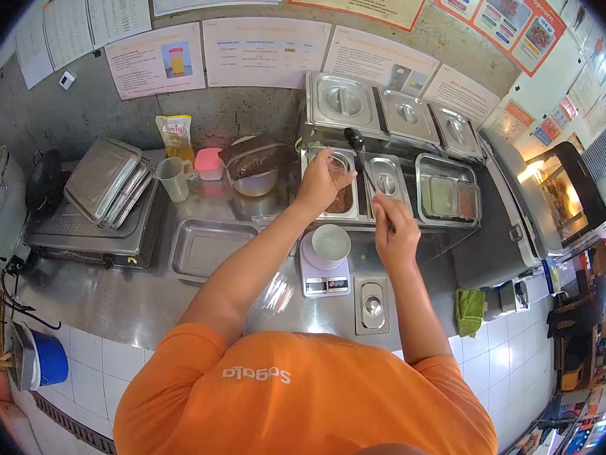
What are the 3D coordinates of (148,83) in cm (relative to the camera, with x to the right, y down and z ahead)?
(-43.6, -40.9, 45.5)

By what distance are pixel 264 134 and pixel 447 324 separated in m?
0.93

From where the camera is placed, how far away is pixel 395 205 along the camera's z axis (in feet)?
1.05

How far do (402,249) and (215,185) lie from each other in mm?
698

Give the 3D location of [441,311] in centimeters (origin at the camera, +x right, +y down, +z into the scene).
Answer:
(53.3, 32.1, 74.2)

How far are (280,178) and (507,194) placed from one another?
0.77 metres

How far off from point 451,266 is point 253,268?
77.0 centimetres

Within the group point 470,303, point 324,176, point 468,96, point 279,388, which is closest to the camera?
point 279,388

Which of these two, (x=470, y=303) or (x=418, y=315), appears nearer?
(x=418, y=315)

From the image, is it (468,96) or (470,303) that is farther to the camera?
(470,303)

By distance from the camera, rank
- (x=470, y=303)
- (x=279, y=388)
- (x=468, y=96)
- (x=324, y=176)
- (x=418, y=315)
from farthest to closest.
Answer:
(x=470, y=303) > (x=468, y=96) > (x=324, y=176) > (x=418, y=315) > (x=279, y=388)

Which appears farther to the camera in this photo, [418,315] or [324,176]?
[324,176]

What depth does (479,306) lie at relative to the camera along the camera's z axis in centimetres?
69.5

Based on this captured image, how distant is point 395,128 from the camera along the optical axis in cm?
49.8

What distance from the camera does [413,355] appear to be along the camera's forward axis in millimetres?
340

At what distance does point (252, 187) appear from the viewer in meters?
0.77

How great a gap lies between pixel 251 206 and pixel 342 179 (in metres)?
0.51

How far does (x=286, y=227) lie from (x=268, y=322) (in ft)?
1.11

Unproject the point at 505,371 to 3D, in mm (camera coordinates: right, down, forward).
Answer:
(2014, 1417, 1291)

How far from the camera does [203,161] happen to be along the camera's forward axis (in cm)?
71.1

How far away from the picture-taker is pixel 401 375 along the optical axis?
0.748ft

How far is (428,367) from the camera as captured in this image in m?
0.29

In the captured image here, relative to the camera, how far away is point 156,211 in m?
0.62
